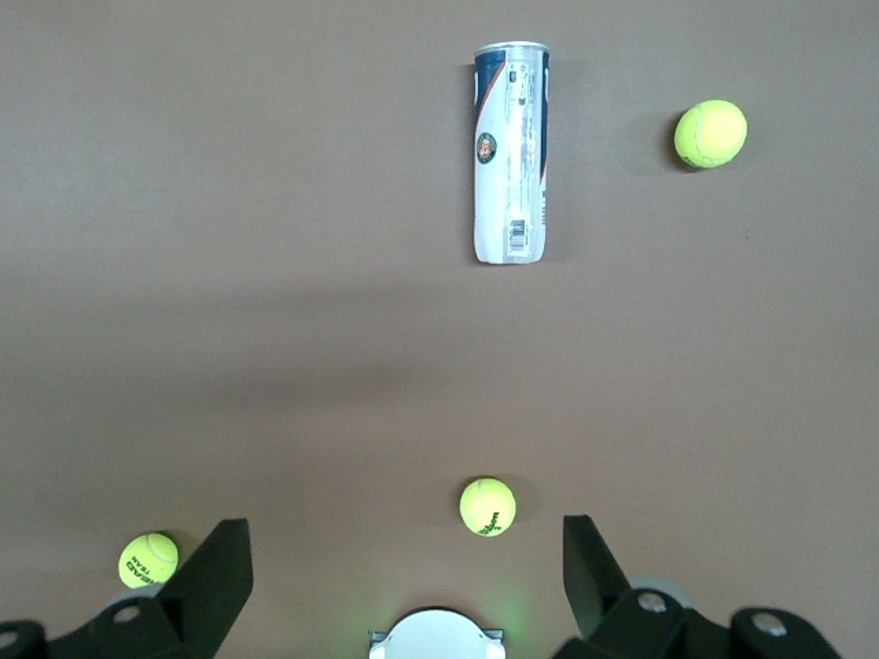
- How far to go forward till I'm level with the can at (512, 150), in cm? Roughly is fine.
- ~39 centimetres
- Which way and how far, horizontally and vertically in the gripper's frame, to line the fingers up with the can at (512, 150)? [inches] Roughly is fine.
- Right by 3 inches, up by 8 inches
